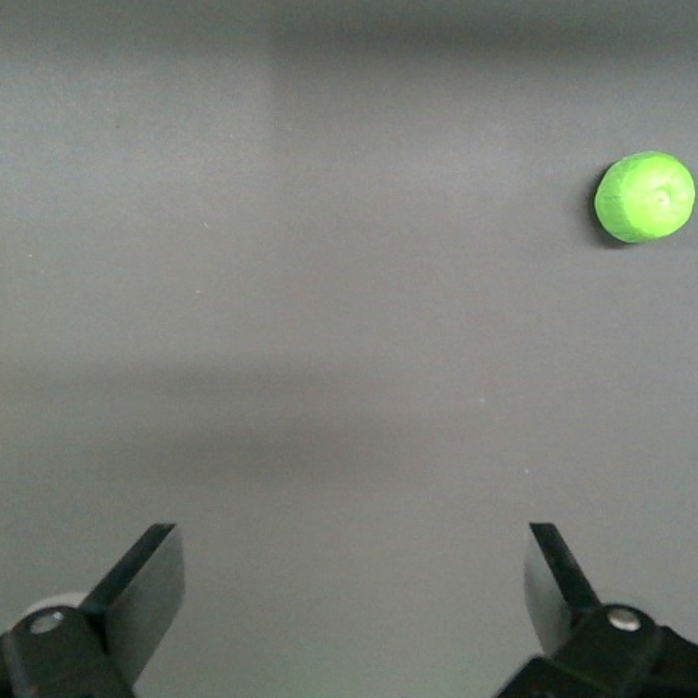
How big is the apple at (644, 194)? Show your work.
True size ≈ 7.1 cm
Opposite edges: (634, 154), (655, 238)
Size in the image = √((655 - 634)² + (238 - 154)²) = 87 px
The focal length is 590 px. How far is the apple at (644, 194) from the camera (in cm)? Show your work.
Depth = focal length × true size / size in the image = 590 × 7.1 / 87 = 48.1 cm
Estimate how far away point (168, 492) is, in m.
0.594
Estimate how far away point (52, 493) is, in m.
0.599
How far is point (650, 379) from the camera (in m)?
0.551
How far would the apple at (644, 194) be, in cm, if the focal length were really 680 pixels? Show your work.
Depth = focal length × true size / size in the image = 680 × 7.1 / 87 = 55.5 cm
